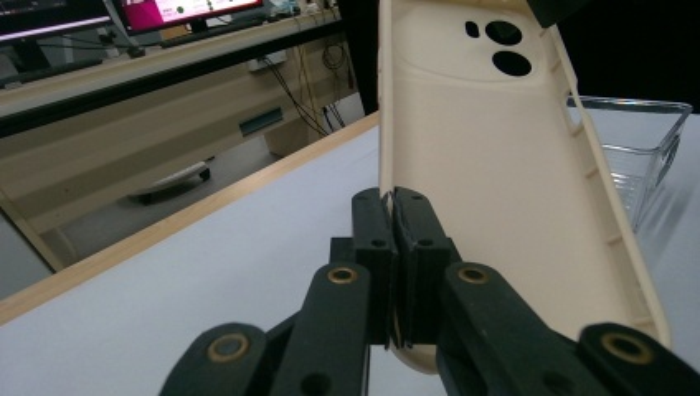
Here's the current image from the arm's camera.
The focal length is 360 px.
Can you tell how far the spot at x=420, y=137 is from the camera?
5.1 inches.
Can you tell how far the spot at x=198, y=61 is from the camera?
40.7 inches.
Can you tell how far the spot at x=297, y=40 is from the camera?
48.3 inches.
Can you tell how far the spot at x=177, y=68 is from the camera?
39.6 inches.
